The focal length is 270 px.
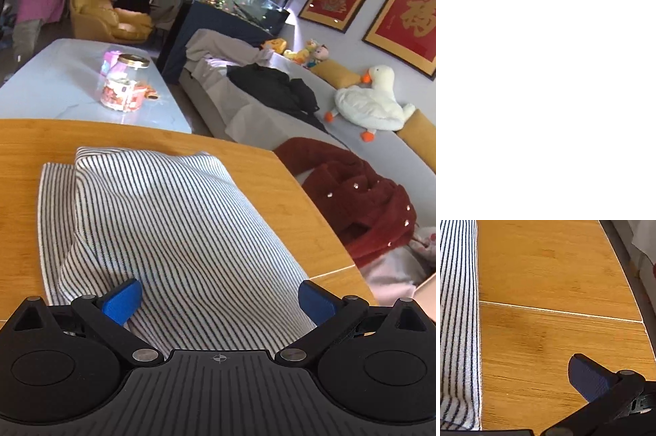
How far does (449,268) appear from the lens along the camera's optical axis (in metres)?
0.197

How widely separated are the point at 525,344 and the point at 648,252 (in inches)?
43.10

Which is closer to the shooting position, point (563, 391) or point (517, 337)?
point (563, 391)

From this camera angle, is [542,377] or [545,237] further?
[545,237]

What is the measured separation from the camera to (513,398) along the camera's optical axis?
167mm

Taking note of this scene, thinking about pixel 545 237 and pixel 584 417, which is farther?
pixel 545 237

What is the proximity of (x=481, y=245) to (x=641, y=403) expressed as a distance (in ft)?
0.915

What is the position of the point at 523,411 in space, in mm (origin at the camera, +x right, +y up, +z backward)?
(-13, -52, -162)

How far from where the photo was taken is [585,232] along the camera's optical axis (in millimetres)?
387

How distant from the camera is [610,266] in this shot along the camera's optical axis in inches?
12.55

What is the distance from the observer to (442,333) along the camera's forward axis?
0.163 meters

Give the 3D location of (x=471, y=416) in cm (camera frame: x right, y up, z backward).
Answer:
(-3.8, -4.8, -13.6)

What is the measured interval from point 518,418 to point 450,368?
0.051 metres

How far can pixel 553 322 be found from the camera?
0.746ft

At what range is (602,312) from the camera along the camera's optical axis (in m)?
0.247

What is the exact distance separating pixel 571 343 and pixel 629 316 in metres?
0.074

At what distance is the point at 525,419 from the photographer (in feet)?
0.517

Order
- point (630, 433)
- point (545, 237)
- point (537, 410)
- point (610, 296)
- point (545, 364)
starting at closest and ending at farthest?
point (630, 433), point (537, 410), point (545, 364), point (610, 296), point (545, 237)

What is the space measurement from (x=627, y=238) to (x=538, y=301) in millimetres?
1417

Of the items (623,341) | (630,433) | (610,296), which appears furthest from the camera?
(610,296)

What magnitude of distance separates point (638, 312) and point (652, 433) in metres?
0.211

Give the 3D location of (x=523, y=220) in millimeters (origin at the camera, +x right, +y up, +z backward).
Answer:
(-32, 162, -387)

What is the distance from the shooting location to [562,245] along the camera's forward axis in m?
0.342
